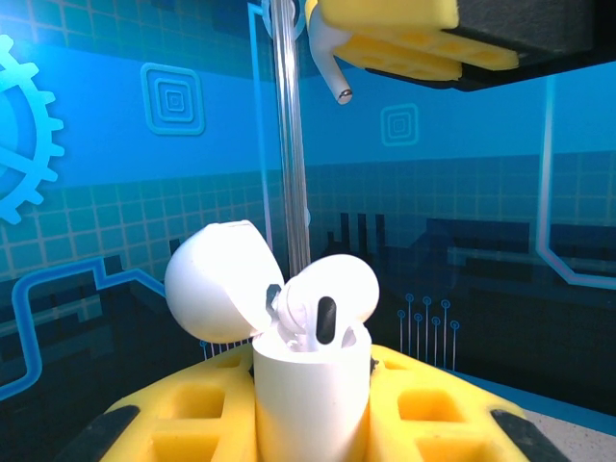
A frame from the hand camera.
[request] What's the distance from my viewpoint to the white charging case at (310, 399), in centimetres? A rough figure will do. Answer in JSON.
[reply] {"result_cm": 6}
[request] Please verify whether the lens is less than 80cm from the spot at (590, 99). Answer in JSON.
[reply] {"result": true}
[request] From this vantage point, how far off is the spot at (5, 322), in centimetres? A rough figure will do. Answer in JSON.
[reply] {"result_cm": 48}
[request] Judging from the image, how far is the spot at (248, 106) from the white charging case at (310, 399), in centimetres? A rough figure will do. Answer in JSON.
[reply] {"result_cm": 78}
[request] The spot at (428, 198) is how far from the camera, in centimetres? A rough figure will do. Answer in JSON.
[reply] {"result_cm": 71}
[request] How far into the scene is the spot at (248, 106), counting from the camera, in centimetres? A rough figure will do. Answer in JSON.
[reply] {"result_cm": 78}
